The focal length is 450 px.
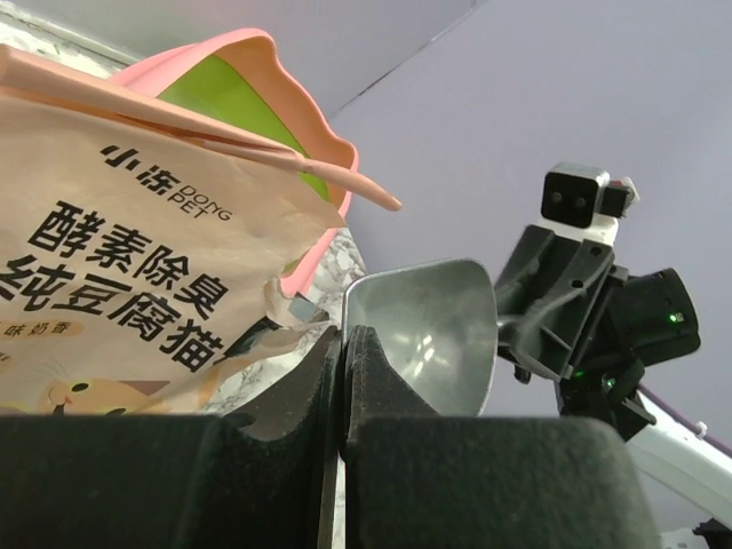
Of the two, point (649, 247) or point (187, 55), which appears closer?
point (187, 55)

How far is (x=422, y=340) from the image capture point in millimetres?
229

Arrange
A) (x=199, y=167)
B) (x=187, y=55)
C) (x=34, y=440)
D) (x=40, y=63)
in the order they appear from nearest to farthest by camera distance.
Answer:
(x=34, y=440), (x=40, y=63), (x=199, y=167), (x=187, y=55)

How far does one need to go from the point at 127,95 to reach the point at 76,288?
101 millimetres

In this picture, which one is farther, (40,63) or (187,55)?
(187,55)

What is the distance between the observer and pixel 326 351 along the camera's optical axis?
114 millimetres

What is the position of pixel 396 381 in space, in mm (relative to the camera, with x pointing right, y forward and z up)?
(6, 95, -21)

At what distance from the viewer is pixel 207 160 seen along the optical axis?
0.189 m

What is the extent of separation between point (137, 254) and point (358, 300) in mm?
114

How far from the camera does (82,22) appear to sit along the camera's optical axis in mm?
518

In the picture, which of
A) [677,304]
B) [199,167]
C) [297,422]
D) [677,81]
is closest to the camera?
[297,422]

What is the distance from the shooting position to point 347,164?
2.112 ft

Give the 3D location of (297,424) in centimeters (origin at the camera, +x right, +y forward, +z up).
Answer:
(-1.1, 6.6, -2.1)

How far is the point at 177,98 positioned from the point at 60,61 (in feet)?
0.466

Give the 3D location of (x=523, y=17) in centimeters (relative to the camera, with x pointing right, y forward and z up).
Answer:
(26.4, 76.6, 45.4)

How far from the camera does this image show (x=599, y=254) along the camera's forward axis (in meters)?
0.308

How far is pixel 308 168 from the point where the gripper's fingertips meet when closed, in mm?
94

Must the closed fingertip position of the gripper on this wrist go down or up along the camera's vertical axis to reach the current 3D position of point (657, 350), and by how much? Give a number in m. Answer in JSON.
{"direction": "down", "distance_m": 0.033}

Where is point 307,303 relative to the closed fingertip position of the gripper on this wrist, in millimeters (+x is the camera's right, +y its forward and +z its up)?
(-44, 216, 0)

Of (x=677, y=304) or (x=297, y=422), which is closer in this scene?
(x=297, y=422)

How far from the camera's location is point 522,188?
78.4 centimetres

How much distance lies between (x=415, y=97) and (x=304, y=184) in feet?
2.358

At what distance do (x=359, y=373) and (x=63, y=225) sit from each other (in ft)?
0.499

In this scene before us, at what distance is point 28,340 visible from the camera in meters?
0.206

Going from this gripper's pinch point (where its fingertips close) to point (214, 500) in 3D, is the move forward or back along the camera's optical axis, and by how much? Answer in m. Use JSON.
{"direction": "back", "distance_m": 0.117}

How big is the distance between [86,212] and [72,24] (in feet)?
1.585

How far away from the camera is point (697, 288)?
67.1 centimetres
